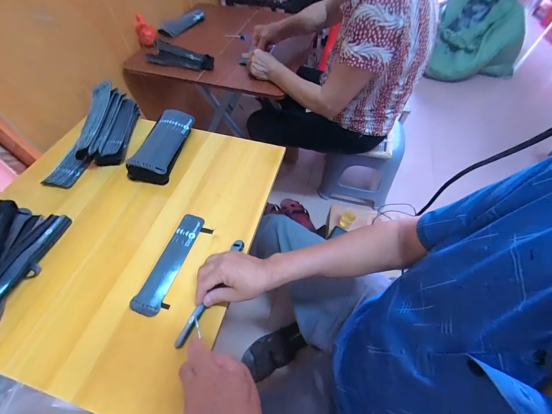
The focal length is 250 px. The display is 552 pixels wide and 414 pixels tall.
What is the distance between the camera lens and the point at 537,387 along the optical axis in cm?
15.6

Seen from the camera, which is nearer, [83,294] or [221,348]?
[83,294]

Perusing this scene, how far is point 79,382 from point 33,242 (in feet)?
0.909

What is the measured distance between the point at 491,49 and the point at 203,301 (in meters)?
2.312

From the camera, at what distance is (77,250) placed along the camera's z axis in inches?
19.70

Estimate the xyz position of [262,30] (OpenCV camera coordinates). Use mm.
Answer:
(-45, -573, 802)

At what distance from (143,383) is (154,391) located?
0.021 m

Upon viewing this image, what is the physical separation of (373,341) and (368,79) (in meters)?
0.583

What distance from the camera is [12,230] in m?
0.473

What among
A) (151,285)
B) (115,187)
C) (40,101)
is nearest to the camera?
(151,285)

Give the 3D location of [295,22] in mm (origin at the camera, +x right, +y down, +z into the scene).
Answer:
(61, -585, 783)

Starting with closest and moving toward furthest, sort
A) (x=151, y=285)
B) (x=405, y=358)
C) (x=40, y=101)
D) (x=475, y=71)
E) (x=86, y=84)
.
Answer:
(x=405, y=358) < (x=151, y=285) < (x=40, y=101) < (x=86, y=84) < (x=475, y=71)

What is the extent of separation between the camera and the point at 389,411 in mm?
269

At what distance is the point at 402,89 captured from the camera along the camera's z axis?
2.224ft

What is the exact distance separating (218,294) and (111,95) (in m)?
0.568

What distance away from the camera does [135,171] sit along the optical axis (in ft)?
1.834

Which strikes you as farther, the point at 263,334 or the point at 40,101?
the point at 263,334

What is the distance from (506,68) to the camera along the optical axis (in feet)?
5.959

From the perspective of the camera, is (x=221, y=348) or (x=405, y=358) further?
(x=221, y=348)

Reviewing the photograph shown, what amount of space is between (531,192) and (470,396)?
18.6 centimetres

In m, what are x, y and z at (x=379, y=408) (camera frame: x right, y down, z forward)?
(0.121, 0.236, 0.289)

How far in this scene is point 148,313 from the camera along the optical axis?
423 mm

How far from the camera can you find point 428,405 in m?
0.225
